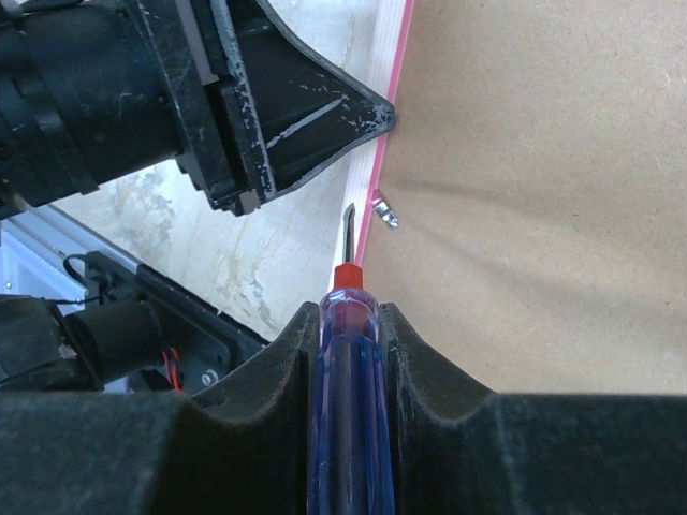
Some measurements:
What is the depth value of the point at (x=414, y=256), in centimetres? That's 24.7 cm.
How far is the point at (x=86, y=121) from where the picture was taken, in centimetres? Roughly 14.6 cm from the viewpoint.
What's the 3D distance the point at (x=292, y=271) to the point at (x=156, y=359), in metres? 0.161 m or so.
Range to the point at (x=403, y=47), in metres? 0.231 m from the camera.
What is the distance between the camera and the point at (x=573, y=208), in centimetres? Depth: 19.7 cm.
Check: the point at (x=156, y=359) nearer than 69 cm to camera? yes
